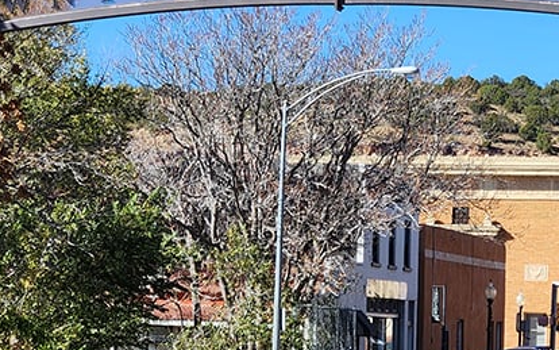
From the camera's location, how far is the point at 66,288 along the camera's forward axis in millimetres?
35559

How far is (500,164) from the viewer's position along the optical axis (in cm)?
7532

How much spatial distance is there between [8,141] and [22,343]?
518 centimetres

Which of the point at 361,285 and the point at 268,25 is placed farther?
the point at 361,285

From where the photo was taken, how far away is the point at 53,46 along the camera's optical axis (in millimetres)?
38694

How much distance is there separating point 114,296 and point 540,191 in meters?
46.4

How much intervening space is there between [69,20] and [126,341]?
16.8m

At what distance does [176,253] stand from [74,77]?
16.2 feet

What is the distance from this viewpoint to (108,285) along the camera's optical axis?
3590 cm

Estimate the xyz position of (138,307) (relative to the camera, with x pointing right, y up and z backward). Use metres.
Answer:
(-3.28, -3.08, -36.83)

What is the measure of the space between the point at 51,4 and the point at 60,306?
1592cm

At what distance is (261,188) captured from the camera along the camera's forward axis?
4241 cm

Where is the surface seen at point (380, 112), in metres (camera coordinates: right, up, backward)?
(2.63, 1.62, -41.35)

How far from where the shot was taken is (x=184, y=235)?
142 ft

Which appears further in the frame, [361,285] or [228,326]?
[361,285]

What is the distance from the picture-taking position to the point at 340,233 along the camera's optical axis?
42.6m

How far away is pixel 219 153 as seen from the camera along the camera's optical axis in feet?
139

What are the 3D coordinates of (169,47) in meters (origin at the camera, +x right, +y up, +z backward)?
(-2.90, 3.35, -42.04)

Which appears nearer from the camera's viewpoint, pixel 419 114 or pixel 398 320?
pixel 419 114

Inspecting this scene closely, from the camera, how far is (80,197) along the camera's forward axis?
132 feet

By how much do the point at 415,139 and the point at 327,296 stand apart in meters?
6.66
